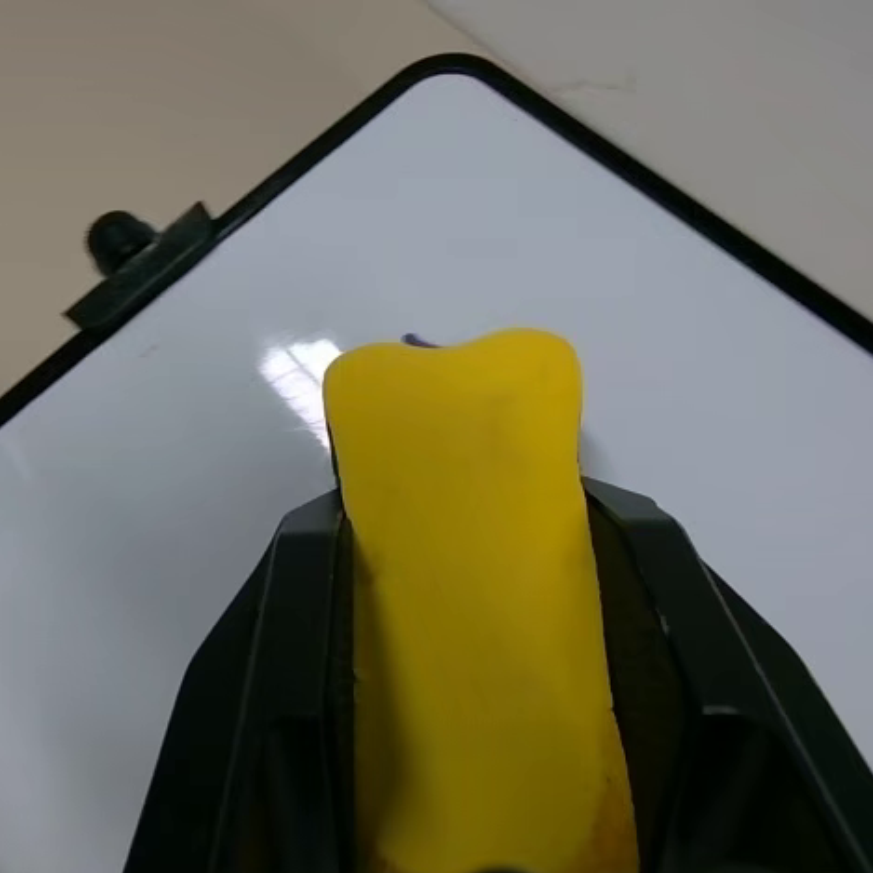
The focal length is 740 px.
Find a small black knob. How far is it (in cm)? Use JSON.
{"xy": [120, 237], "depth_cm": 13.5}
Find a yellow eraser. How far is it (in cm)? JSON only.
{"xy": [492, 764], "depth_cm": 7.9}
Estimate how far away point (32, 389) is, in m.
0.130
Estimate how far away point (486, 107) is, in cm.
13.9
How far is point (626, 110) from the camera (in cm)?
14.1
